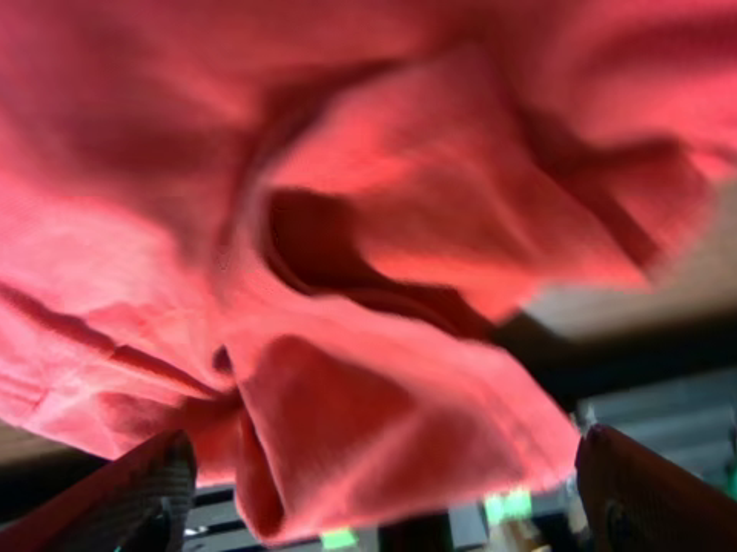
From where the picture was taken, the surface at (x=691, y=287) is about 5.6in away.
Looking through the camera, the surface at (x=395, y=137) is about 4.2in away.
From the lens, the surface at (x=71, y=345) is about 5.9in away.
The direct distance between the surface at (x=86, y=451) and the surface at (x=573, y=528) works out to 7.2in.
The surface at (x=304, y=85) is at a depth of 4.0in.
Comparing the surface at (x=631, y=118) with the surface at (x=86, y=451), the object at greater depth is the surface at (x=86, y=451).
